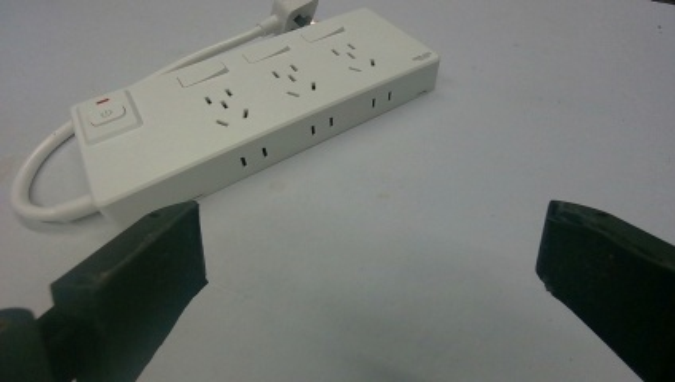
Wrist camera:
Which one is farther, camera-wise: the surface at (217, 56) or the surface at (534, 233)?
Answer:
surface at (217, 56)
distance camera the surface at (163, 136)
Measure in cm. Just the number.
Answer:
18
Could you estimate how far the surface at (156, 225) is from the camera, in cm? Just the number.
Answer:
8
